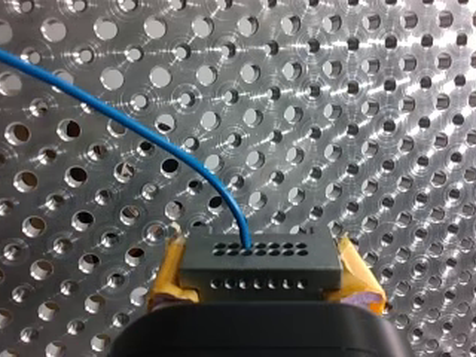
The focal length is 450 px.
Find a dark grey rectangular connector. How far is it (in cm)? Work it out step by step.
Location: (287, 269)
Edge pixels: (182, 265), (339, 265)
Size in the image = 339 - 182 = 157 px
Physical size ≈ 4.2 cm
Distance = focal length × physical size / size in the image = 450 × 4.2 / 157 = 12.0 cm
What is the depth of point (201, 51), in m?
0.197
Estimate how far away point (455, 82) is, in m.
0.231
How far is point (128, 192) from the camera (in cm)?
20.2
